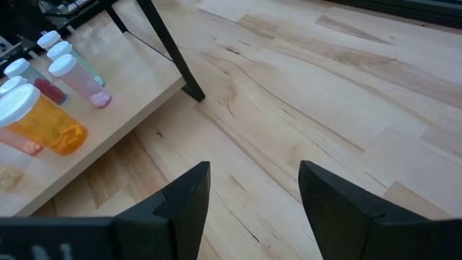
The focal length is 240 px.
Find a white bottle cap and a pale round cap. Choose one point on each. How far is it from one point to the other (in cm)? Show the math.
White bottle cap: pixel (61, 66), depth ~ 23.5 cm
Pale round cap: pixel (61, 49), depth ~ 25.7 cm
Gap in the image plane ~ 3.0 cm
Depth gap = 25.7 - 23.5 = 2.2 cm
Distance = sqrt(gap in the image plane**2 + depth gap**2) = sqrt(3.0**2 + 2.2**2) = 3.7 cm
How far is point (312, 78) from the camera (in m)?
0.263
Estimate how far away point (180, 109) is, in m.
0.299
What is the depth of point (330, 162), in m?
0.204
